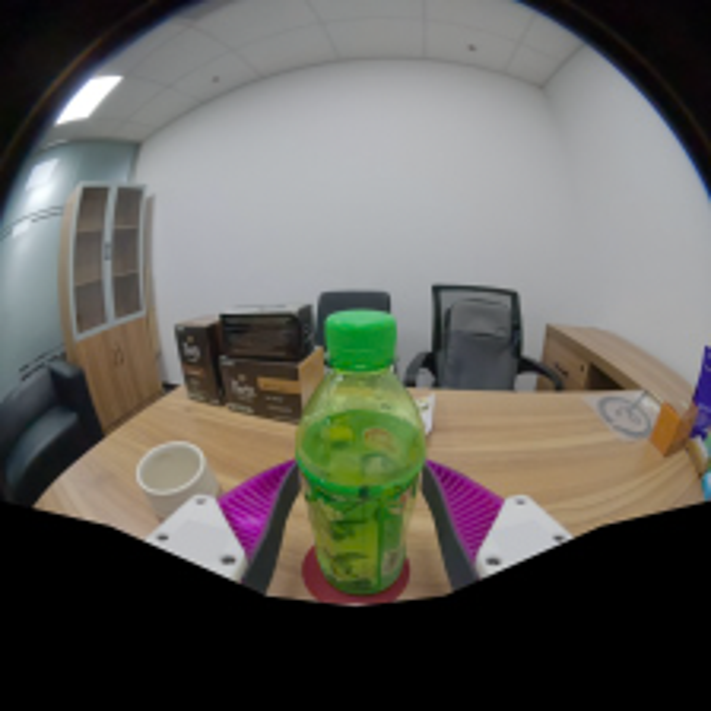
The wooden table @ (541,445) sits 30.9 cm from the camera.
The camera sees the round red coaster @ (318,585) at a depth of 15.6 cm.
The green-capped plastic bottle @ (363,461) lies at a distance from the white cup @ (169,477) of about 22.8 cm.
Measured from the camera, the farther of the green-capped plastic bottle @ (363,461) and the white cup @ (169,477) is the white cup.
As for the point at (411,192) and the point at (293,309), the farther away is the point at (411,192).
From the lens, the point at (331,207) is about 142.6 cm away.
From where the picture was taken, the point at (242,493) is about 10.2 cm away.
